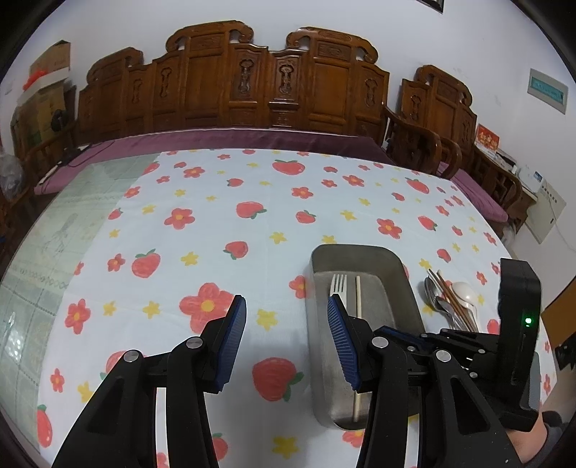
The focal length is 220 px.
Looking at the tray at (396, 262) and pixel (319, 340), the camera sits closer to pixel (319, 340).
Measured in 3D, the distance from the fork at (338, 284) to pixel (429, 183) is 554 mm.
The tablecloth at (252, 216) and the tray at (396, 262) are 243 mm apart.
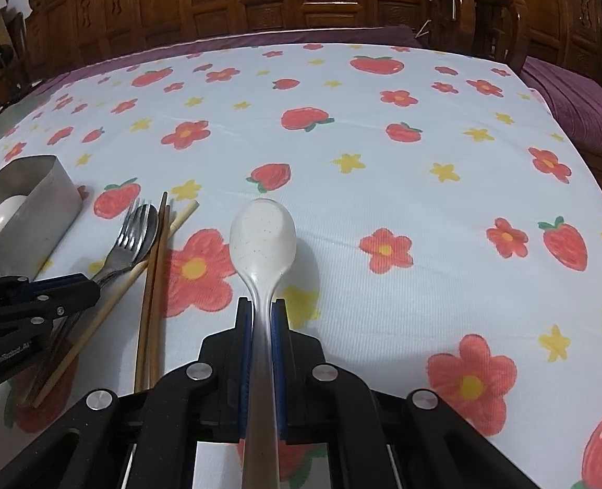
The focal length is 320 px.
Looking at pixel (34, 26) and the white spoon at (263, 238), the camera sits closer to the white spoon at (263, 238).
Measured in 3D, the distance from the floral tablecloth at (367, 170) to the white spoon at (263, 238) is 142 mm.
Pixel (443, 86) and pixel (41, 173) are 484 mm apart.
